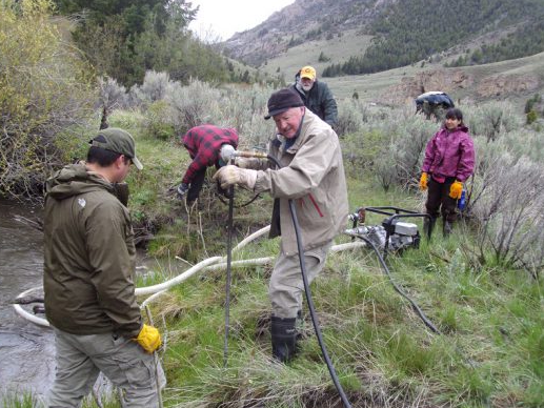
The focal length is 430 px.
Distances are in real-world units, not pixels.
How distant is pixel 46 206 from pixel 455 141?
505 centimetres

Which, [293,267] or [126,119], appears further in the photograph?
[126,119]

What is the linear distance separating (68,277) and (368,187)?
7.36m

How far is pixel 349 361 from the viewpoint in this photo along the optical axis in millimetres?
3113

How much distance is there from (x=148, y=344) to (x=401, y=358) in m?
1.71

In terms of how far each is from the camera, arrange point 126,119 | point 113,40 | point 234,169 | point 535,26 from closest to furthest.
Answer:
point 234,169 < point 126,119 < point 113,40 < point 535,26

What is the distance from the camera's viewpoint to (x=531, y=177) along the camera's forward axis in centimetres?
572

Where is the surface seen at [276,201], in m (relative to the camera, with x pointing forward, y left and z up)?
(3.28, -0.03, 0.02)

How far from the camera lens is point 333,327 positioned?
11.4ft

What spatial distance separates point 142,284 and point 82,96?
5.71 meters

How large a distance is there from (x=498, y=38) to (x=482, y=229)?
87360mm

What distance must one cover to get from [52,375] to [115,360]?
1813 millimetres

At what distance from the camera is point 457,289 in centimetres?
388

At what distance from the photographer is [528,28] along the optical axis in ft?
243

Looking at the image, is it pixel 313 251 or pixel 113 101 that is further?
pixel 113 101

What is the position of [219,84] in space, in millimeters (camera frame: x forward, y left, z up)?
(22202, 2694, 6133)

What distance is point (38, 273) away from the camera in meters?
5.60

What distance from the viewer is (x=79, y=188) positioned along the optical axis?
90.0 inches

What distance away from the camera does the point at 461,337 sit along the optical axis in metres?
3.18

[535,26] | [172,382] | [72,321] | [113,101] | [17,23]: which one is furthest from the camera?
[535,26]

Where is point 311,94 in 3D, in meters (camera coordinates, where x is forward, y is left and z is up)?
(6.59, -0.61, 1.68)

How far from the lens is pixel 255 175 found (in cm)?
282
